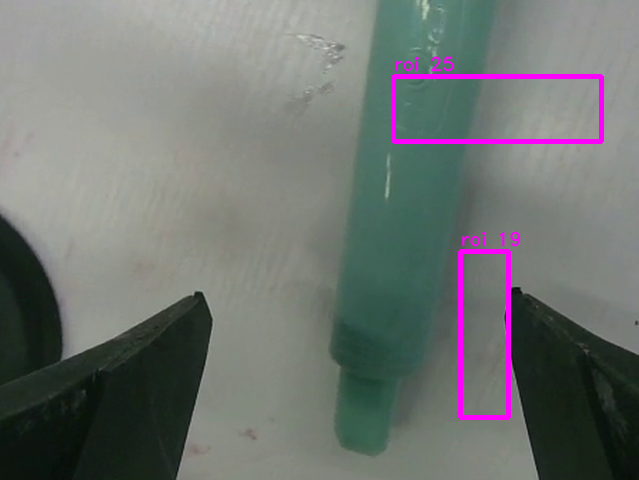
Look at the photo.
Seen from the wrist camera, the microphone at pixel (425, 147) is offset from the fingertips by 19 millimeters to the right.
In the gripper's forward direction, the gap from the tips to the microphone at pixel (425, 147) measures 33 millimeters.
